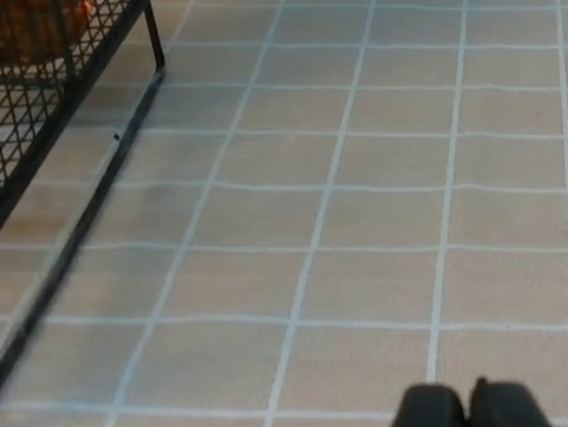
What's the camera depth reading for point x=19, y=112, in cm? 47.0
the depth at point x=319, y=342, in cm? 37.5
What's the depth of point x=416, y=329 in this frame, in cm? 37.3
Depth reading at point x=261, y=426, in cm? 34.6
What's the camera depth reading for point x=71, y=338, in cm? 39.1
